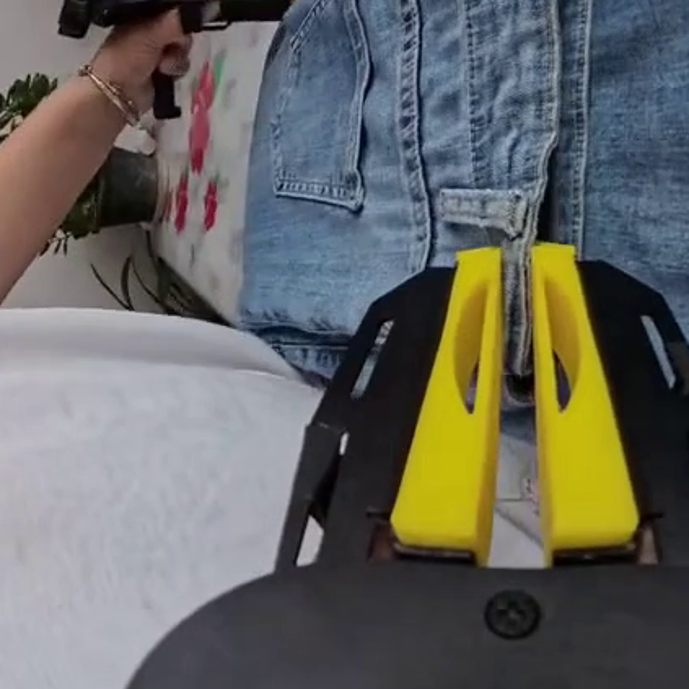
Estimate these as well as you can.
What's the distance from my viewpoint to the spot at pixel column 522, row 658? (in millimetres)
43 mm
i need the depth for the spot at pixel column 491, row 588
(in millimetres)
50 mm
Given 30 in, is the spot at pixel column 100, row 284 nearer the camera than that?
no
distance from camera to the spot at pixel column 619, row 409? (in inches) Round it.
3 in
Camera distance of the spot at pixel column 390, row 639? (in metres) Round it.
0.05 m
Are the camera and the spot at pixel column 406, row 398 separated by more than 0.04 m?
yes
